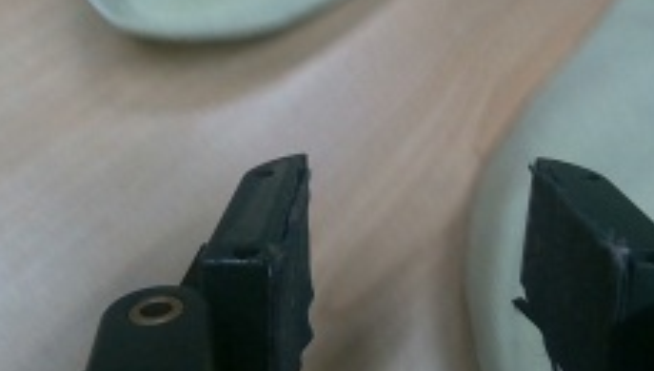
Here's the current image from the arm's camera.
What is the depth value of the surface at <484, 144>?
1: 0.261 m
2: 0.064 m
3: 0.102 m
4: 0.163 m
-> 4
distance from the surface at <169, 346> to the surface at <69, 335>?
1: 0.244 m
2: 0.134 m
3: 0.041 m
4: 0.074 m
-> 4
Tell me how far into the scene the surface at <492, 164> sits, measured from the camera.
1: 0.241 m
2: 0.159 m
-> 2
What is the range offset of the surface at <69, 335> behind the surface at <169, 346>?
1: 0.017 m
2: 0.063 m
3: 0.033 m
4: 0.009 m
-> 2
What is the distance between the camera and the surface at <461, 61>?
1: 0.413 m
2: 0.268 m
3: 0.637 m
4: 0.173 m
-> 4
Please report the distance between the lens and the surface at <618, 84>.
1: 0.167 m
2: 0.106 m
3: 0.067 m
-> 1
